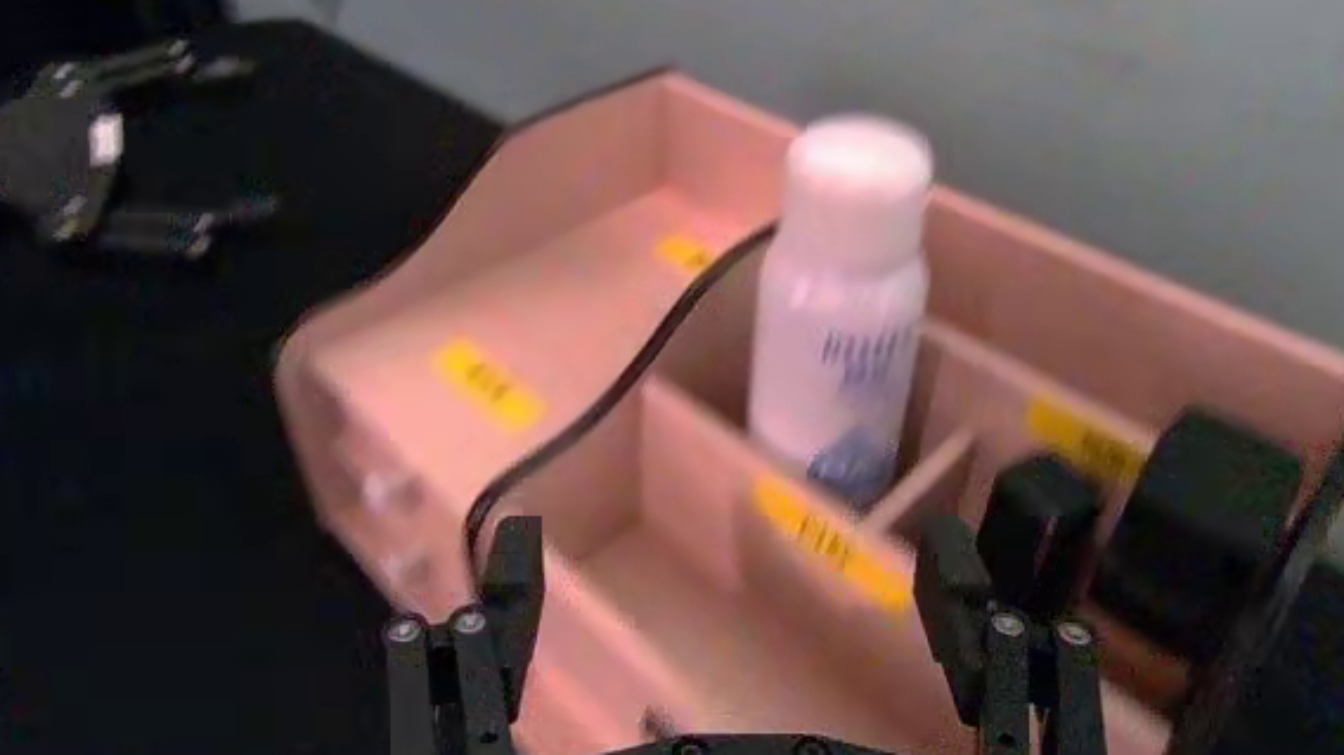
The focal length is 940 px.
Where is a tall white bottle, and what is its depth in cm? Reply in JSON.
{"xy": [843, 273], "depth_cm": 22.4}
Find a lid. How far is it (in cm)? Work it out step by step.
Position in the image: (860, 169)
Edges: (849, 267), (864, 116)
Size in pixels = sqrt((864 - 849)**2 + (267 - 116)**2) = 152 px
Actual size ~ 3.8 cm
Depth = focal length * actual size / size in pixels = 940 * 3.8 / 152 = 23.5 cm
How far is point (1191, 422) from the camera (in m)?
0.208
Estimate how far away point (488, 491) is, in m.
0.257
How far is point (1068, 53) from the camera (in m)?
0.361
